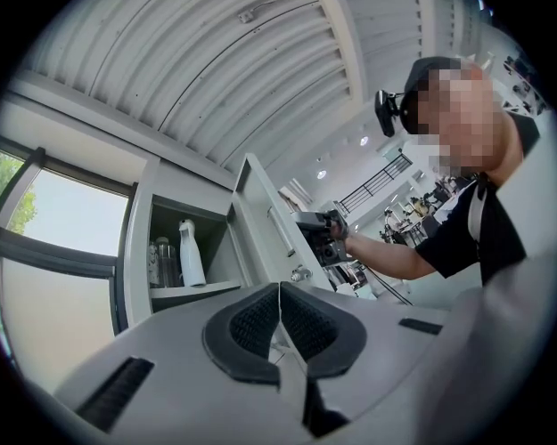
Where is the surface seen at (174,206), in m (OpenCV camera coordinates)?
(-0.286, -0.045, 0.314)

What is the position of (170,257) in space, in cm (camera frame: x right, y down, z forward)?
(-30.5, 10.0, 31.6)

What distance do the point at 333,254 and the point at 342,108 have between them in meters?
1.936

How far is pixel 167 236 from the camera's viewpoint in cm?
35.6

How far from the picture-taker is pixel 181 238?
338mm

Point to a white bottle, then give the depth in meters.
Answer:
[190, 253], 0.319 meters

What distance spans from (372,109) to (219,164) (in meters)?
2.002

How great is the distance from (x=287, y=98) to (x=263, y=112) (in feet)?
0.945

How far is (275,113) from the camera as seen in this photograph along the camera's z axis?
115.3 cm

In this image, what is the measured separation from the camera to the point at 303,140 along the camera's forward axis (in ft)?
4.899

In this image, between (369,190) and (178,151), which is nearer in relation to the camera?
(178,151)

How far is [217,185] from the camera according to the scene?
140.5cm

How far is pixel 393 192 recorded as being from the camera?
4.868 metres

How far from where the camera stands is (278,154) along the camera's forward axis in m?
1.633

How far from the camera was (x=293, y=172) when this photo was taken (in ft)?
5.352

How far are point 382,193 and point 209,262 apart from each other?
739.1 cm

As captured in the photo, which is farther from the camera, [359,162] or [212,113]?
[359,162]

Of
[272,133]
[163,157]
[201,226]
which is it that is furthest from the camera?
[272,133]
